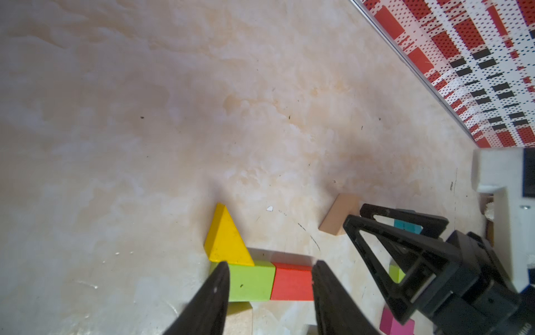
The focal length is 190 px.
Work out where to send the fingers, relative to themselves, to reach the red block at x=292, y=283.
2.3 cm to the right, 10.1 cm down, 6.0 cm forward

In order to align with the tan block at x=348, y=203, should the arm translate left or right?
right

